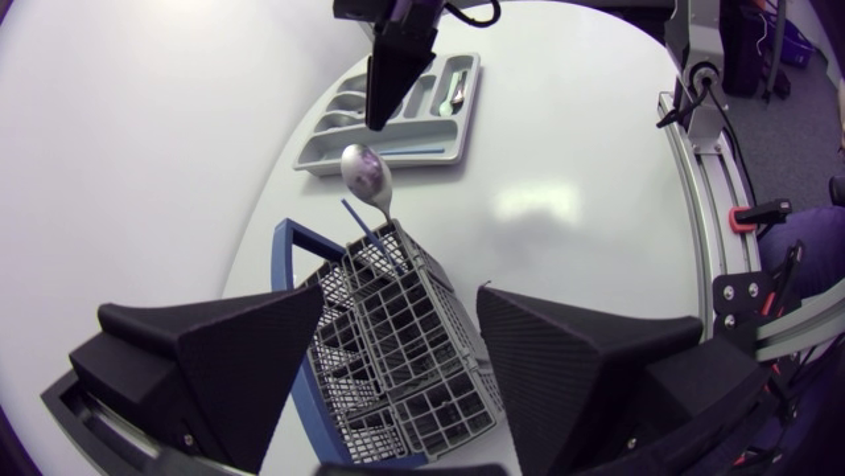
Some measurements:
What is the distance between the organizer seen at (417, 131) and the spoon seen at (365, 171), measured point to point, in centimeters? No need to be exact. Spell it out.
Twenty-seven centimetres.

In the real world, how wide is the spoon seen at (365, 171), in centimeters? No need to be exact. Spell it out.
Four centimetres.

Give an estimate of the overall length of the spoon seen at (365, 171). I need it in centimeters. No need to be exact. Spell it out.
Six centimetres.

